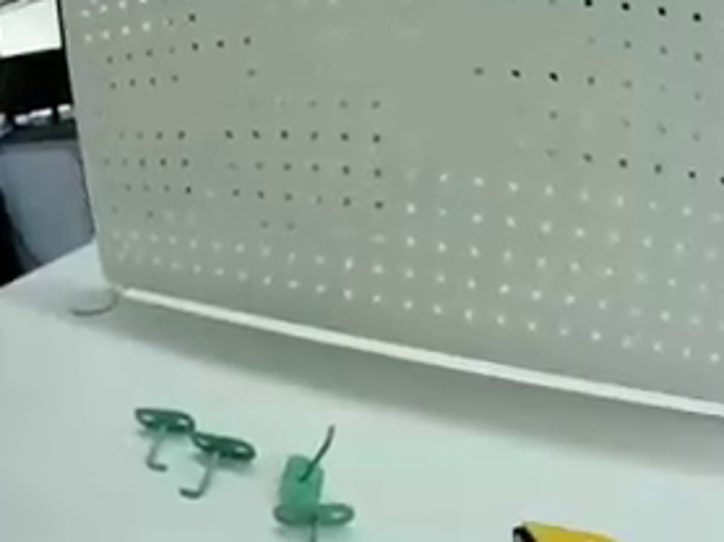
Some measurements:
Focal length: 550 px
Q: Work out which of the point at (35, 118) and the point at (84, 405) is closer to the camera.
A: the point at (84, 405)
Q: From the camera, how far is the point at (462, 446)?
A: 356mm
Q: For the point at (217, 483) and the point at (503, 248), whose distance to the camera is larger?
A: the point at (503, 248)
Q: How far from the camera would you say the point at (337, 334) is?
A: 479mm
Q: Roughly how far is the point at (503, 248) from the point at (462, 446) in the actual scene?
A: 143mm
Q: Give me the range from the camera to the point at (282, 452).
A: 349mm
